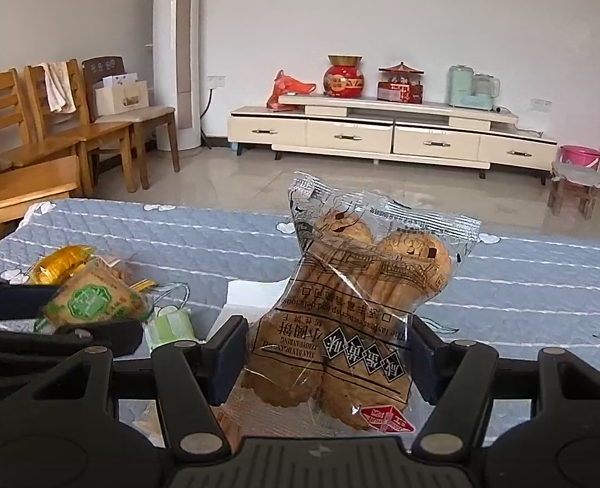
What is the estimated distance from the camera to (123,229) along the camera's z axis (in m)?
0.563

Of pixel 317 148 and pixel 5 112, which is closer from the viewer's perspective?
pixel 5 112

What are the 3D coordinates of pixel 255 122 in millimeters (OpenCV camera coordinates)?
(-310, -815, 2715)

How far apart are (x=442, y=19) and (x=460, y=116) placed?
69.1 centimetres

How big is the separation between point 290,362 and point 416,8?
2.863 m

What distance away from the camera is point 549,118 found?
245.1 centimetres

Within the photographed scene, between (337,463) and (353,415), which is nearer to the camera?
(337,463)

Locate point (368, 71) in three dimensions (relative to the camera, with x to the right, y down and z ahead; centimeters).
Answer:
(45.1, -116.7, 262.4)

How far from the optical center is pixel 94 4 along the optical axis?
2.028 metres

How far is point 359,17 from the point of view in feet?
8.155

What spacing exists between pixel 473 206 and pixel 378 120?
2.805 ft

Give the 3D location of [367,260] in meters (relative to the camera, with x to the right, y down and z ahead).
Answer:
(0.022, 0.005, 0.137)

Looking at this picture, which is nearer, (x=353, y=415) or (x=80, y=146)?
(x=353, y=415)

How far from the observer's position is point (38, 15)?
5.378 feet

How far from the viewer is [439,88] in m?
2.562

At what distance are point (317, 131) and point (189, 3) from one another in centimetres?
133.4

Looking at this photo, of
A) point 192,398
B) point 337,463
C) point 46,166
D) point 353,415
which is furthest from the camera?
point 46,166

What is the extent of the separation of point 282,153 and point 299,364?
2898 millimetres

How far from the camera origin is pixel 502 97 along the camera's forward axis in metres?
2.483

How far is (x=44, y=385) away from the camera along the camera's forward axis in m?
0.072

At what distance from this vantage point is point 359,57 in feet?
8.288

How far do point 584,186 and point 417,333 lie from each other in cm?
245.4

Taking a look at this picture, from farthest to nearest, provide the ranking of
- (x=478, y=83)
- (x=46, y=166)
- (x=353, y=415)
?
(x=478, y=83) → (x=46, y=166) → (x=353, y=415)
